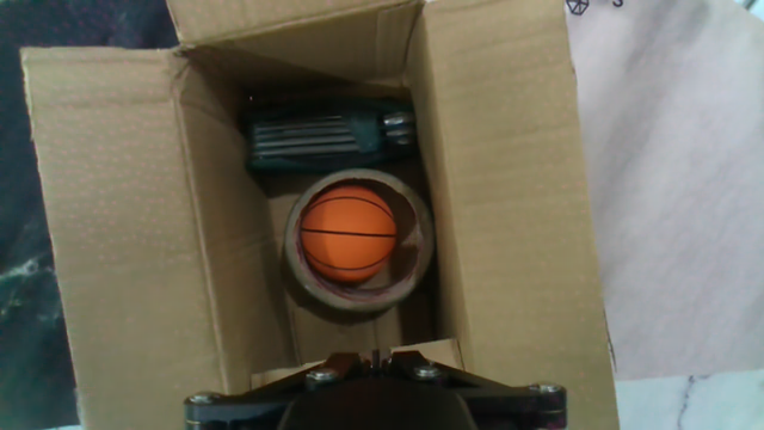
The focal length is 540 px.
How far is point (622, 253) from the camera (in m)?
0.382
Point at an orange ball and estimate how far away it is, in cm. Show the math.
Pixel: (349, 228)
Edges: (348, 185), (348, 281)
Apparent size = 281 - 185 = 96 px
Actual size ≈ 5.8 cm
Depth = focal length × actual size / apparent size = 540 × 5.8 / 96 = 32.6 cm
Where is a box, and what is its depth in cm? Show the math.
Pixel: (186, 321)
Edges: (48, 214), (589, 214)
Apparent size = 589 - 48 = 541 px
Actual size ≈ 21.1 cm
Depth = focal length × actual size / apparent size = 540 × 21.1 / 541 = 21.1 cm
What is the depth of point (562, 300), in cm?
22.1
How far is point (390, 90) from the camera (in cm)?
37.0
